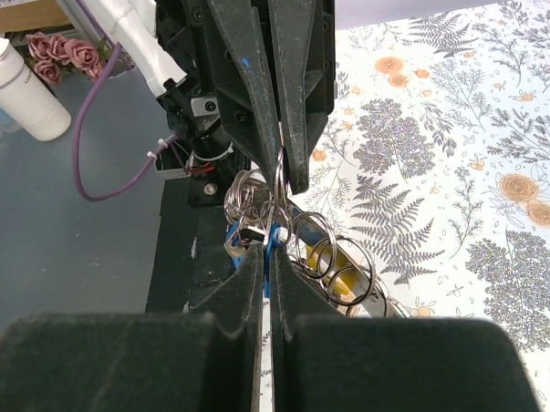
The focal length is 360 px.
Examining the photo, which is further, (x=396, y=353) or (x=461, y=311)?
(x=461, y=311)

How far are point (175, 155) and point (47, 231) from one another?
8.90 inches

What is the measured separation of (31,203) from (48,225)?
69mm

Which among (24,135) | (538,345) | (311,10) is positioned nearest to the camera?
(311,10)

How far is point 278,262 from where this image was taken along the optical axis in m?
0.118

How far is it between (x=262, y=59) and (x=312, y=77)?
0.043m

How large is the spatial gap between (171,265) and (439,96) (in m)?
0.453

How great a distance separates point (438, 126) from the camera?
50.1 cm

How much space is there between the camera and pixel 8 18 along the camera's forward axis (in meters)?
0.779

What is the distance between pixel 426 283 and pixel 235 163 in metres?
0.296

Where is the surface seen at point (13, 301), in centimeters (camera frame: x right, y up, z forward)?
(-36.0, -13.1, 48.3)

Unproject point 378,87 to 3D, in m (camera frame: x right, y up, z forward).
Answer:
(0.162, 0.187, 0.563)

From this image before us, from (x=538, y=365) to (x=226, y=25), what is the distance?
1.301 ft

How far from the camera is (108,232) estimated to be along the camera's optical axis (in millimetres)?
513

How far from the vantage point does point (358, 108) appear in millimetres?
548

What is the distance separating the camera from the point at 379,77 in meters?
0.573

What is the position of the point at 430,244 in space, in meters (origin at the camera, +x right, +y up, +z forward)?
(0.180, -0.045, 0.414)

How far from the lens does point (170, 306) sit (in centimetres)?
43.4

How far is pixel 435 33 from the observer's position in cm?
60.5

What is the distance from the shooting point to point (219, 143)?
0.502 m

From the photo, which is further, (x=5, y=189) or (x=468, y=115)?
(x=5, y=189)

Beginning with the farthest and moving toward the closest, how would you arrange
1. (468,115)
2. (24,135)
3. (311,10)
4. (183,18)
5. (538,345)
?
(24,135), (468,115), (538,345), (183,18), (311,10)

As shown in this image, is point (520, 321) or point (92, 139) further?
point (92, 139)
